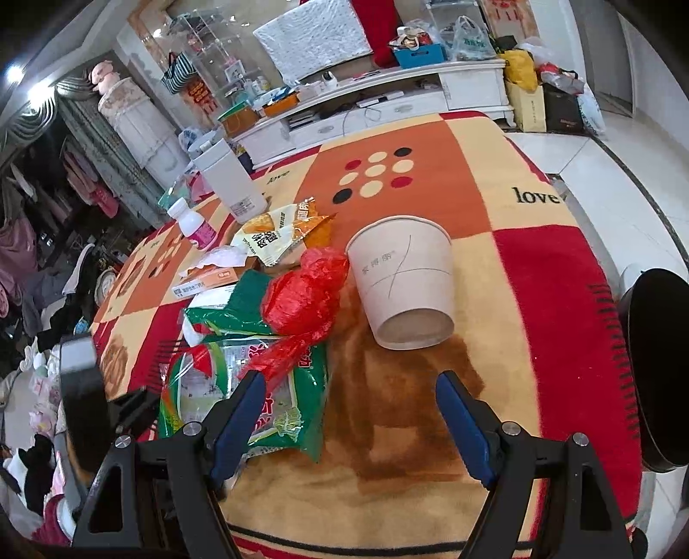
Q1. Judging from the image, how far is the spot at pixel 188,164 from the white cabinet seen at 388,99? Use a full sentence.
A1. The actual distance between the spot at pixel 188,164 and the white cabinet seen at 388,99 is close to 66.4 in.

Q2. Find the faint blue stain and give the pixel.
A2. The camera can't see the faint blue stain from here.

